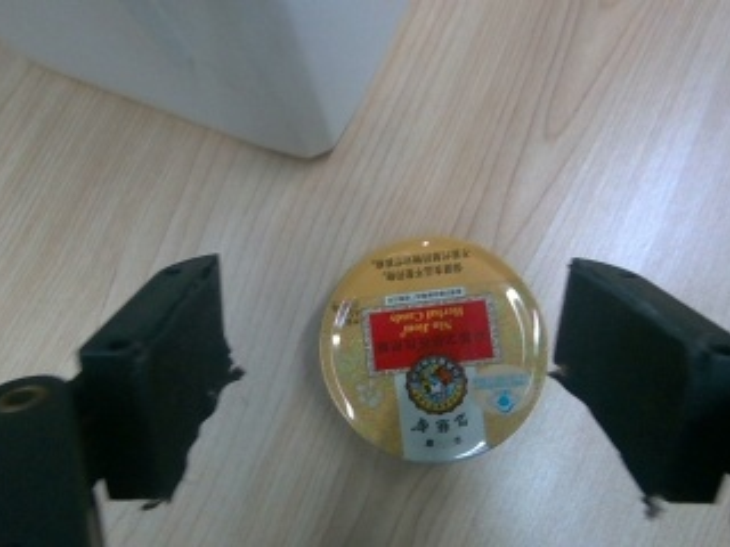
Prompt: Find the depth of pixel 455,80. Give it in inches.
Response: 7.6 inches

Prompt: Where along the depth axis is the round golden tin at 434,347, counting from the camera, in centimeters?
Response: 15.2 centimeters

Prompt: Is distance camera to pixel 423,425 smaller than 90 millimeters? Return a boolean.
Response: false

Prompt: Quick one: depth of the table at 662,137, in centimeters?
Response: 18.1 centimeters

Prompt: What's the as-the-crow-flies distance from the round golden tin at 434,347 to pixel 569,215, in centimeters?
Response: 7.3 centimeters

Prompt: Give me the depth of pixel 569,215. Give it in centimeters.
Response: 17.9 centimeters

